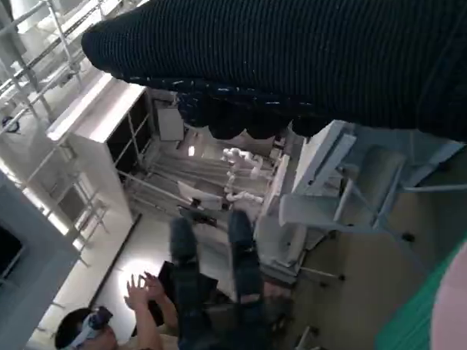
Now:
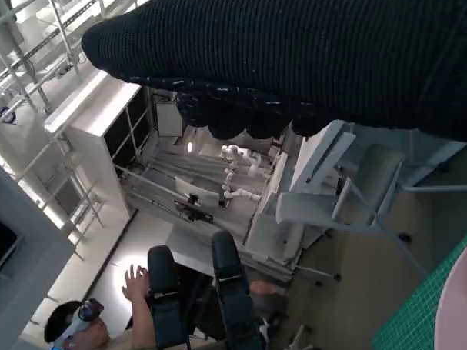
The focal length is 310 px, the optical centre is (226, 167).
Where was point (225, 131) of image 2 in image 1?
on the gripper
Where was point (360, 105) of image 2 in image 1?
on the gripper
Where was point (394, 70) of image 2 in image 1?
on the gripper
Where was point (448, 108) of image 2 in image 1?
on the gripper
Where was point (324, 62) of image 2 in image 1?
on the gripper
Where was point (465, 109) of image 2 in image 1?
on the gripper
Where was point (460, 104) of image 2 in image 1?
on the gripper
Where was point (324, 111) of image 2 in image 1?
on the gripper
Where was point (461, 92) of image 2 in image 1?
on the gripper
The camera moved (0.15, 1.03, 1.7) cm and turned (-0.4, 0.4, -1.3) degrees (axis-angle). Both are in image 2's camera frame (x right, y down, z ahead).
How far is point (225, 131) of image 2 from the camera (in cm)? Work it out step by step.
In image 1: it moves with the camera, so can't triangulate
Depth ≈ 12.9 cm
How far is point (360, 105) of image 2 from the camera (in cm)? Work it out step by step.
In image 1: it moves with the camera, so can't triangulate
Depth ≈ 7.1 cm
